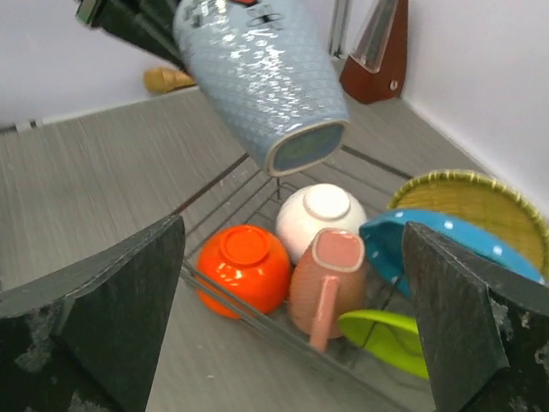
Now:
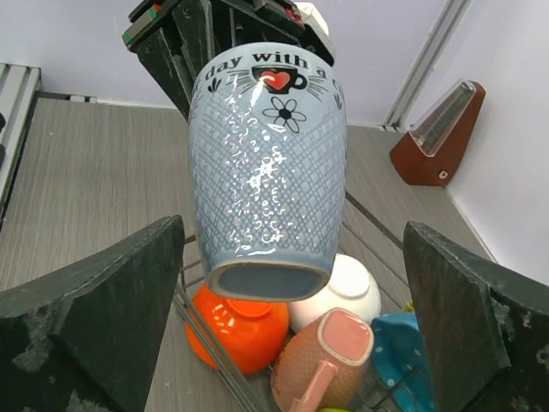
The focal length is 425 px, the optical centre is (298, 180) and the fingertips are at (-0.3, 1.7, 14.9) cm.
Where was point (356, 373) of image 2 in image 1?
[356, 276]
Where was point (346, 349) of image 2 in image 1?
[342, 260]
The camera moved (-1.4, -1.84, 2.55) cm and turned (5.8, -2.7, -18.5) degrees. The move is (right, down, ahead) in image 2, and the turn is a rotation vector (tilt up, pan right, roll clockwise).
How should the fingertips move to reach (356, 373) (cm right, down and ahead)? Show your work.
Same point in image 1: (356, 276)
Lens distortion: small
Without the rotation = (356, 276) rotated by (-5.8, 2.7, 18.5) degrees = (336, 340)
Parallax in y = 340 - 373 = -33 px
Pixels from centre = 340 - 180 = 160 px
Depth = (focal length * move down - pixels from centre * move ahead) / parallax = (425 * (-1.84) - 160 * 2.55) / (-33) = (-782 - 408) / (-33) = -1190 / (-33) = 36.1 cm
Right of the camera = (x - centre x) * depth / focal length = (356 - 298) * 36.1 / 425 = 4.9 cm
Down from the camera = (y - centre y) * depth / focal length = (373 - 180) * 36.1 / 425 = 16.4 cm
Offset = (right, down, depth) - fingertips = (4.9, 16.4, 36.1) - (-0.3, 1.7, 14.9) = (5.2, 14.7, 21.2) cm
If I closed now, would that point be between the fingertips? no
